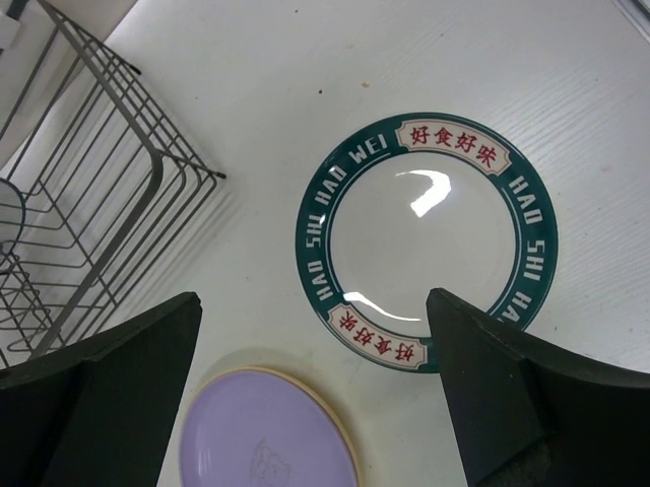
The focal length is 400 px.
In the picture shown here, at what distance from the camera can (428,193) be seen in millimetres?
321

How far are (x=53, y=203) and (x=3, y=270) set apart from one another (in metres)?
0.14

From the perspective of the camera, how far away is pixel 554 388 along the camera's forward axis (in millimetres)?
65

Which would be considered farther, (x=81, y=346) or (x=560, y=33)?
(x=560, y=33)

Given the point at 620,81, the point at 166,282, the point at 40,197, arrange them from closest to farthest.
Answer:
the point at 620,81, the point at 166,282, the point at 40,197

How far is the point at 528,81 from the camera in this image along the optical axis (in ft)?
0.98

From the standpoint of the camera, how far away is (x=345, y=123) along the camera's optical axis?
0.36m

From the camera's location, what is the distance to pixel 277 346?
390 millimetres

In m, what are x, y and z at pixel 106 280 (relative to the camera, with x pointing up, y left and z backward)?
(-0.041, 0.267, -0.482)

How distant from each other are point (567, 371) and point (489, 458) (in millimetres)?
36

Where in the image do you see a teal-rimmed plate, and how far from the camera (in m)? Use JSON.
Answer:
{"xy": [428, 238], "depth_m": 0.323}

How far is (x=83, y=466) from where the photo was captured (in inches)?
3.11

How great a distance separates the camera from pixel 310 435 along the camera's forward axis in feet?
1.21

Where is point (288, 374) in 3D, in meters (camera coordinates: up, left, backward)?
(-0.124, 0.037, -0.385)

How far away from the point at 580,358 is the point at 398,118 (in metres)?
0.26

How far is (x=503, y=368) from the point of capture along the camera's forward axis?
8.5 centimetres

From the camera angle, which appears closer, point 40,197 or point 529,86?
point 529,86

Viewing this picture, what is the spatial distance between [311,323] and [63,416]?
0.31 metres
